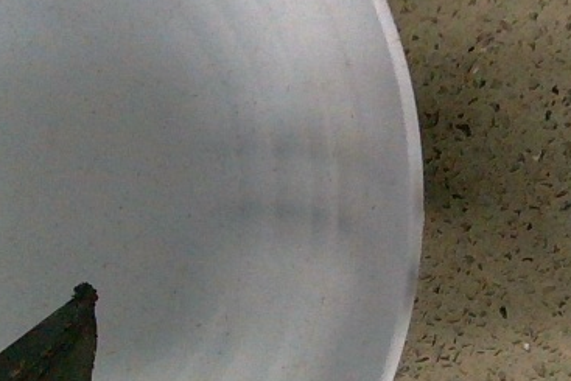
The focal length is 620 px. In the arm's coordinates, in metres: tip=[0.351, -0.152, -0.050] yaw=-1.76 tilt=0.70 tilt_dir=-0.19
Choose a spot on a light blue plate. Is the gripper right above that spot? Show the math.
Light blue plate: at (78, 61)
Going straight down, the gripper lands at: (328, 307)
Offset right in the image ≈ -0.061 m
Offset up in the image ≈ 0.056 m
Image right, in the arm's axes = (cos(yaw), sin(yaw)) = (cos(-1.76), sin(-1.76)) = (-0.188, -0.982)
Image up, in the arm's axes = (-sin(yaw), cos(yaw)) = (0.982, -0.188)
Move = offset right × image right + offset up × image up = -0.061 × (-0.188, -0.982) + 0.056 × (0.982, -0.188) = (0.066, 0.049) m
Goal = tip + move = (0.351, -0.152) + (0.066, 0.049) = (0.417, -0.103) m
Distance to move = √(0.066² + 0.049²) = 0.082 m
Lined up (within 0.02 m)? 0.082 ≥ 0.02, so no
